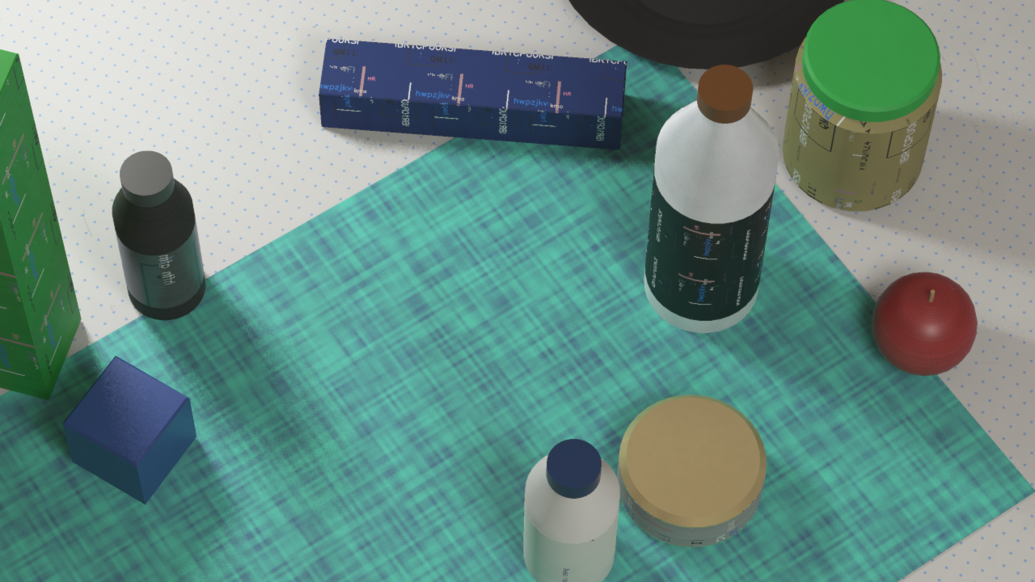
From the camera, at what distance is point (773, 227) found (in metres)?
1.876

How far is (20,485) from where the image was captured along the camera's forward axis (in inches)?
70.29

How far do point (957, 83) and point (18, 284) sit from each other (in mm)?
615

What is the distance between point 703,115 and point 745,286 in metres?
0.161

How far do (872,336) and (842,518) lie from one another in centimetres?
12.3

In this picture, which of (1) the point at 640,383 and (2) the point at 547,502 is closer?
(2) the point at 547,502

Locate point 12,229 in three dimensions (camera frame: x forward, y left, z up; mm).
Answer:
(1656, 273, 33)

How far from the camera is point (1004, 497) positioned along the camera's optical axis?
5.864ft

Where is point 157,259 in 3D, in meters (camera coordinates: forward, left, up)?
(1.777, 0.209, 0.018)

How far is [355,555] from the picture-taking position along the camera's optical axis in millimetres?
1765

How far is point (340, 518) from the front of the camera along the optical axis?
1.777m

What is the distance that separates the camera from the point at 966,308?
1.793 metres

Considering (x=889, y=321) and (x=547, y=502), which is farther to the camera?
(x=889, y=321)

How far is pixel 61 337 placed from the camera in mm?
1806

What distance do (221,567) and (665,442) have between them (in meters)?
0.265

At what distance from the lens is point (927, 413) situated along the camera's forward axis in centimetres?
181.4

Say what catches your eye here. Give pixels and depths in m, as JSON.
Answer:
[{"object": "bottle", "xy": [158, 238], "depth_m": 1.760}, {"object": "cube", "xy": [130, 429], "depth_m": 1.746}]
